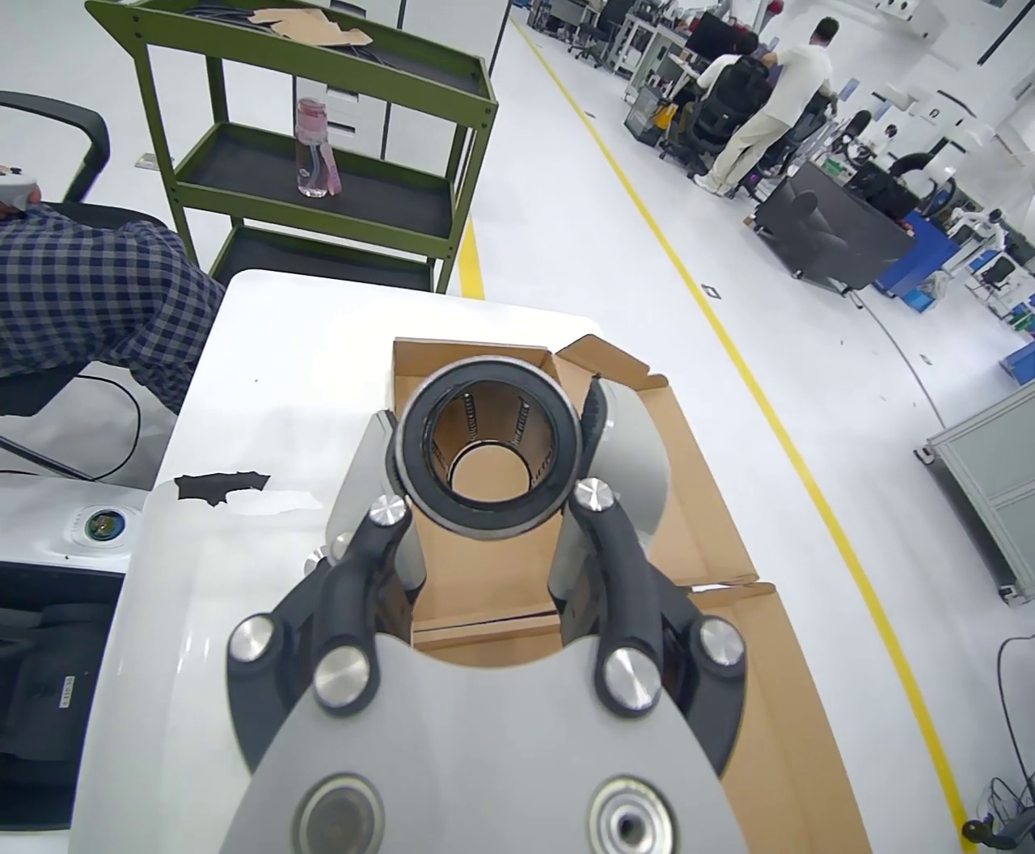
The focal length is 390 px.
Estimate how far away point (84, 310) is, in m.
0.446
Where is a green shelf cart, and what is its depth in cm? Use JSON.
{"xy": [238, 170], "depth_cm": 92.0}
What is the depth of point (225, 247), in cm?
105.3
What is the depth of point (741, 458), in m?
1.437
